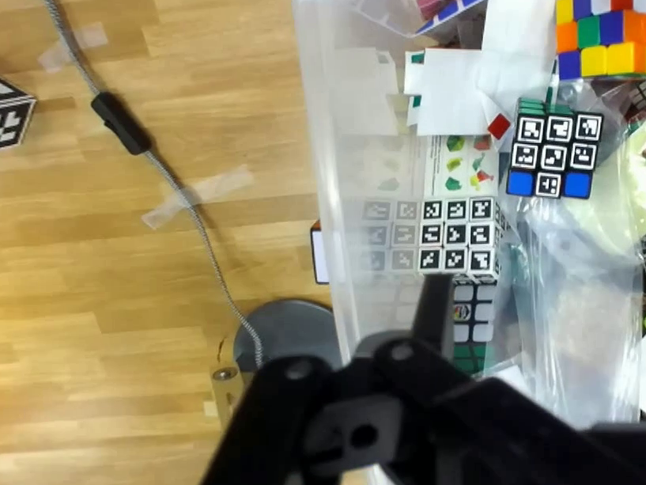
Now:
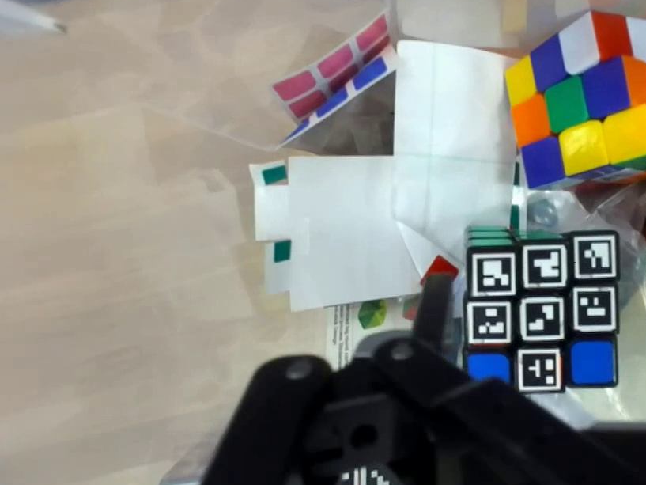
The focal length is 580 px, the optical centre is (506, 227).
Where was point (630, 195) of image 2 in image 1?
[624, 90]
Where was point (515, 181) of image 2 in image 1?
[553, 71]
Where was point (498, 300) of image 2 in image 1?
[531, 144]
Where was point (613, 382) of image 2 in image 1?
[586, 197]
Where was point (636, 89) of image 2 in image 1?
[628, 32]
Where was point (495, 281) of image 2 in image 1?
[531, 133]
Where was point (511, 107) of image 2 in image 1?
[557, 25]
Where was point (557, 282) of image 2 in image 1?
[565, 139]
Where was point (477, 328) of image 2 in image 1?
[518, 158]
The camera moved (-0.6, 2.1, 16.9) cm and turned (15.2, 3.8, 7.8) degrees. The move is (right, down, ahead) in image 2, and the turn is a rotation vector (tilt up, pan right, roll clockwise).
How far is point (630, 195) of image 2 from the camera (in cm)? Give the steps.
Match in image 1: (624, 90)
Lens distortion: small
Corrected for the turn = (624, 90) rotated by (-15.2, -3.8, -7.8) degrees = (573, 235)
Disparity in x = 573 − 630 = -57 px
Pixels from centre = 573 − 506 = 67 px
Depth = (focal length × move right − pixels from centre × move ahead) ÷ disparity = (580 × (-0.6) − 67 × 16.9) ÷ (-57) = (-348 − 1132.3) ÷ (-57) = -1480.3 ÷ (-57) = 26.0 cm
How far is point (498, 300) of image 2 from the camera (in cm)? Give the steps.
Match in image 1: (531, 144)
Lens distortion: small
Corrected for the turn = (531, 144) rotated by (-15.2, -3.8, -7.8) degrees = (491, 298)
Disparity in x = 491 − 498 = -7 px, too small to triangulate
Depth by eye ≈ 20.2 cm
